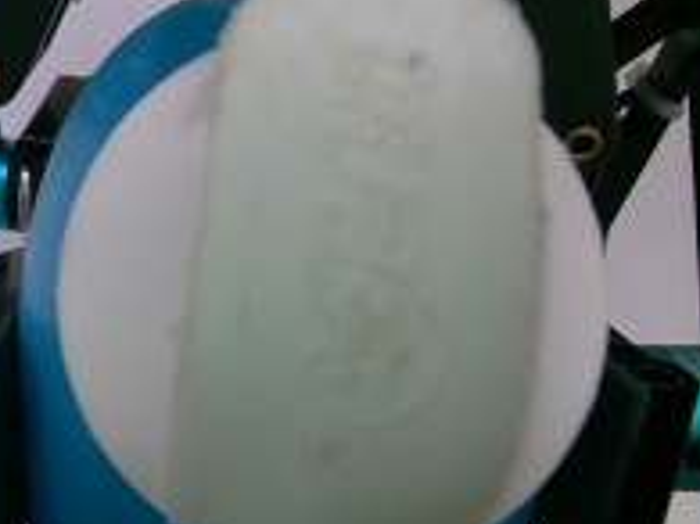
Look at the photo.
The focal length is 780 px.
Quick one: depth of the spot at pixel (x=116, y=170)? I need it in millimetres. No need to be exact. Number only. 67
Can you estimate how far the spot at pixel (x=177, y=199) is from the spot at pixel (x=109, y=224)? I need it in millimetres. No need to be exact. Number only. 7
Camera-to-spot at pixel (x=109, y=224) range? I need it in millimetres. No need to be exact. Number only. 66
